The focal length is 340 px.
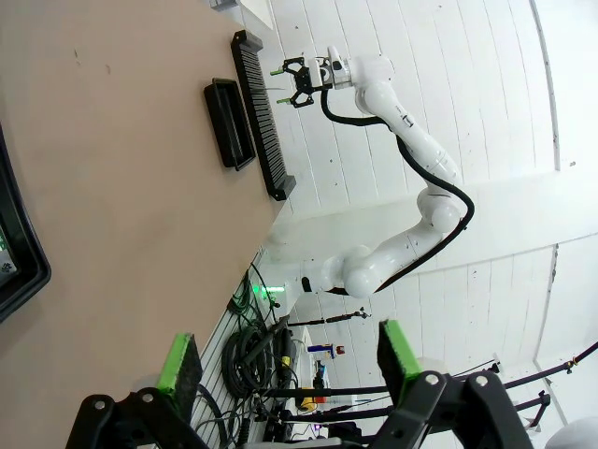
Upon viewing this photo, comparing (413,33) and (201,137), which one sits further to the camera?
(413,33)

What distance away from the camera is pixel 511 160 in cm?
195.3

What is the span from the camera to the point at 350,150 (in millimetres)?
2068

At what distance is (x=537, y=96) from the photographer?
1757 millimetres

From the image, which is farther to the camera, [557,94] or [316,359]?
[557,94]

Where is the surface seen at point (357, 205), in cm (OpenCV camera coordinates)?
(39.2, -15.1, 218.2)

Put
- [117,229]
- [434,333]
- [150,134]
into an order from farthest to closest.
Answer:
[434,333]
[150,134]
[117,229]

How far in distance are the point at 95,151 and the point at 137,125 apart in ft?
0.310

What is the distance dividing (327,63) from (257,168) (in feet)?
1.158

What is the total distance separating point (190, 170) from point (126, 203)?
0.174 metres

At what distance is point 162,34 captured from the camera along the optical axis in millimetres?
461

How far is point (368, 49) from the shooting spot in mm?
1837

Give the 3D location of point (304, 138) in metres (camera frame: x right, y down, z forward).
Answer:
(0.042, -0.567, 2.089)

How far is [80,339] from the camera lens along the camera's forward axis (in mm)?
254

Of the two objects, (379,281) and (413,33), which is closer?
(379,281)

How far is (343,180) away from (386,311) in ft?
3.518

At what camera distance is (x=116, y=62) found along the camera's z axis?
350 millimetres

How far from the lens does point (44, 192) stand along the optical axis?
0.240 meters

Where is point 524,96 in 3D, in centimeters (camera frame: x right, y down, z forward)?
(152.6, -88.4, 178.4)

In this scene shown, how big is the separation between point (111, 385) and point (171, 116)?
388 millimetres

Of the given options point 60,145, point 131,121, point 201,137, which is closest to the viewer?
point 60,145

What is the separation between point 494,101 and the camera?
6.037 ft

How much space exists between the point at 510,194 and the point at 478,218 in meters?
0.286
